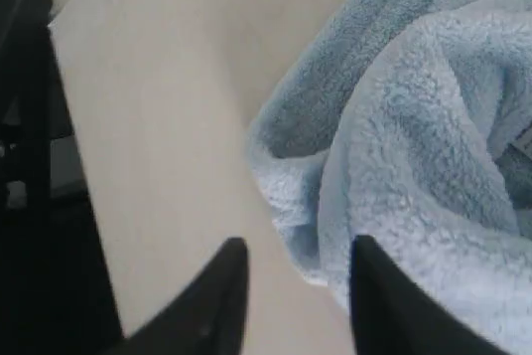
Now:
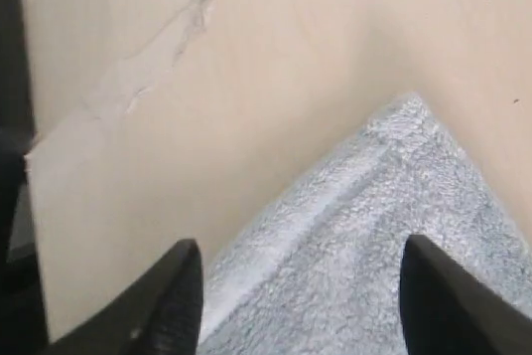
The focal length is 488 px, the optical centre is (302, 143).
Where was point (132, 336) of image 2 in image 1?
on the gripper
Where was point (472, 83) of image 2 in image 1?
out of view
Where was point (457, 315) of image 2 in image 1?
on the gripper
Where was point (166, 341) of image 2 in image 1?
on the gripper
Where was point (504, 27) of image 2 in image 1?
out of view
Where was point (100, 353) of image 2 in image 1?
on the gripper
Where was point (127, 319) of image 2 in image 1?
on the gripper
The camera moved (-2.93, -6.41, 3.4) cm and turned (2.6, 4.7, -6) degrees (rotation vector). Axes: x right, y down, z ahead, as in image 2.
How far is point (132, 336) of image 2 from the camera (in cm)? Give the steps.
In image 1: it moves with the camera, so can't triangulate
Depth ~ 7.3 cm
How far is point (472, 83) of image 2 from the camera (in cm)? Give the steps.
In image 1: out of view, so can't triangulate
Depth ~ 19.6 cm
